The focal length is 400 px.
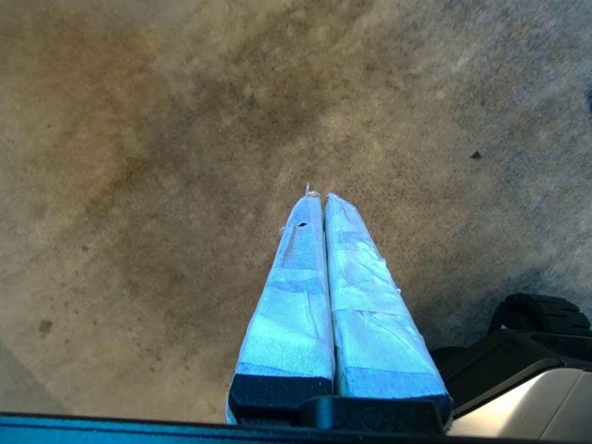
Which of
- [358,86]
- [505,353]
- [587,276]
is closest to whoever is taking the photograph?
[505,353]

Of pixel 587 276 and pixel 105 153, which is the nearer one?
pixel 105 153

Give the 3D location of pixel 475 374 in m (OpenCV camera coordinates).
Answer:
(0.168, 0.142, 0.372)

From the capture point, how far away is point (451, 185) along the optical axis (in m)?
0.555

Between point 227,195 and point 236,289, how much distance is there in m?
0.137

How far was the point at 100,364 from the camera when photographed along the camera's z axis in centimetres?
58.4

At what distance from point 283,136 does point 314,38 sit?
0.434 ft

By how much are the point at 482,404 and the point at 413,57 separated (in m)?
0.418

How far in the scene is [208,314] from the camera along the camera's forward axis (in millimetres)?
575

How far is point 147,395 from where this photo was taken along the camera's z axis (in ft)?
1.946

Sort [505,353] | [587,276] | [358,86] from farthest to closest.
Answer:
[587,276] > [358,86] > [505,353]

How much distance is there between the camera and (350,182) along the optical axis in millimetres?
552

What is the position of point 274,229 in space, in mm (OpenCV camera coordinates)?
(-32, 11, 559)

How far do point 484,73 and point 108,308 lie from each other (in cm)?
61.7

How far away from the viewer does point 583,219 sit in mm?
565

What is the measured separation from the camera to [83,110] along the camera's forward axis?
1.739ft

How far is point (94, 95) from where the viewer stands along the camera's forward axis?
1.731 feet

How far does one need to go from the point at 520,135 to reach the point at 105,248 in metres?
0.597

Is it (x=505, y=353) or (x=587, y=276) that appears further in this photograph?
(x=587, y=276)

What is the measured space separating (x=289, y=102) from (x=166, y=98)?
0.544 ft

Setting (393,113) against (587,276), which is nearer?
(393,113)

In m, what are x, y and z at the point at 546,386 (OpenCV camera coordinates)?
(0.213, 0.140, 0.341)

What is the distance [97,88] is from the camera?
52.6 centimetres
